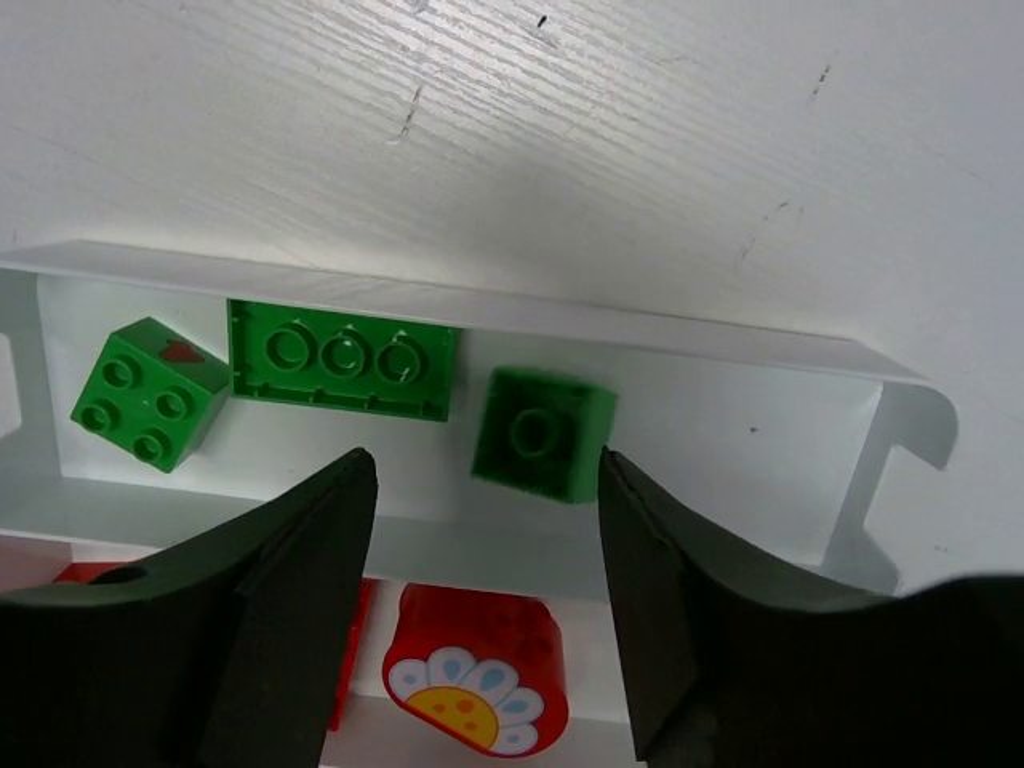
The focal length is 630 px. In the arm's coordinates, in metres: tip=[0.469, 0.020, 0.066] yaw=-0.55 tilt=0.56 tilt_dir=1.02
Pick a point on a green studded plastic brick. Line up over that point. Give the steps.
Green studded plastic brick: pixel (546, 431)
Going straight down, the gripper lands at: (491, 412)
Error right in the picture ≈ 0.015 m
Error up in the picture ≈ -0.002 m
Picture right, in the arm's axes = (cos(yaw), sin(yaw)) = (cos(-0.55), sin(-0.55)) = (0.853, -0.523)
Picture up, in the arm's axes = (-sin(yaw), cos(yaw)) = (0.523, 0.853)
Move = error right × picture right + error up × picture up = 0.015 × (0.853, -0.523) + (-0.002) × (0.523, 0.853) = (0.012, -0.010) m
Target = tip + move = (0.469, 0.020) + (0.012, -0.010) = (0.481, 0.010) m
Distance to move = √(0.012² + (-0.010)²) = 0.016 m
Already lined up (within 0.02 m)? 0.016 < 0.02, so yes
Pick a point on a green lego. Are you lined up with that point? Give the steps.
Green lego: pixel (296, 356)
Going straight down, the gripper lands at: (491, 412)
Error right in the picture ≈ -0.057 m
Error up in the picture ≈ 0.015 m
Picture right, in the arm's axes = (cos(yaw), sin(yaw)) = (cos(-0.55), sin(-0.55)) = (0.853, -0.523)
Picture up, in the arm's axes = (-sin(yaw), cos(yaw)) = (0.523, 0.853)
Move = error right × picture right + error up × picture up = -0.057 × (0.853, -0.523) + 0.015 × (0.523, 0.853) = (-0.041, 0.043) m
Target = tip + move = (0.469, 0.020) + (-0.041, 0.043) = (0.428, 0.063) m
Distance to move = √((-0.041)² + 0.043²) = 0.059 m
Lined up (within 0.02 m)? 0.059 ≥ 0.02, so no
